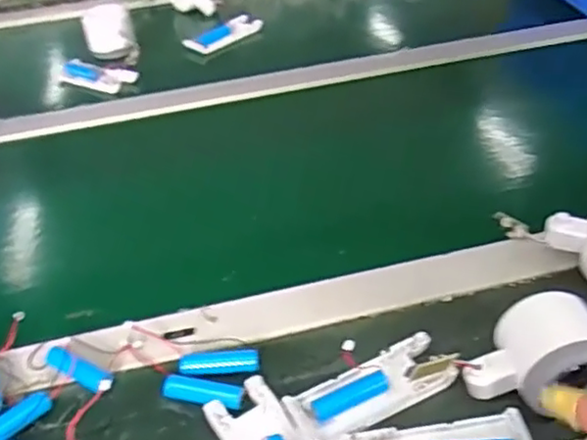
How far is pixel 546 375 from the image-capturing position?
0.363 meters

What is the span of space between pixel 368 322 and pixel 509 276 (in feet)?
0.368

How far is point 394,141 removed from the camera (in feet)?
2.895

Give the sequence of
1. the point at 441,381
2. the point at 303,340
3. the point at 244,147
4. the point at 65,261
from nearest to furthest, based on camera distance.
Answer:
the point at 441,381
the point at 303,340
the point at 65,261
the point at 244,147

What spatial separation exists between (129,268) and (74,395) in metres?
0.429

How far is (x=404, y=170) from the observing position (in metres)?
0.905

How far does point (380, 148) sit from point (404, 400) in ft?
1.776

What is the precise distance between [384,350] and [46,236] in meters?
0.490

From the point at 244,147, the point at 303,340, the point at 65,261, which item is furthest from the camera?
the point at 244,147

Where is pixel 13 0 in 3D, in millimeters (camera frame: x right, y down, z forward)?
(-434, -340, 992)

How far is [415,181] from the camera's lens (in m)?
0.913

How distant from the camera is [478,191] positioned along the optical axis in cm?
89.6

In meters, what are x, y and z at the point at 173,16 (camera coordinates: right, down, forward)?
(-0.177, -0.301, 0.945)

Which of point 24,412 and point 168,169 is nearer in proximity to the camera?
point 24,412

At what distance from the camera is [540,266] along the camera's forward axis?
1.559 ft

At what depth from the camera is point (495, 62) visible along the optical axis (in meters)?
0.831

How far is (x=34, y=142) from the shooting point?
27.98 inches

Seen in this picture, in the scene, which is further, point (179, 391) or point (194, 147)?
point (194, 147)

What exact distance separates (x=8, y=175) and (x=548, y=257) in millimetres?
555

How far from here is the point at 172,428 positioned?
1.304 feet

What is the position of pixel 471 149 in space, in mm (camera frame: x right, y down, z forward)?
(246, -97, 881)

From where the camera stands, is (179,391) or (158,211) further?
(158,211)

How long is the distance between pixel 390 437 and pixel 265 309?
135 millimetres
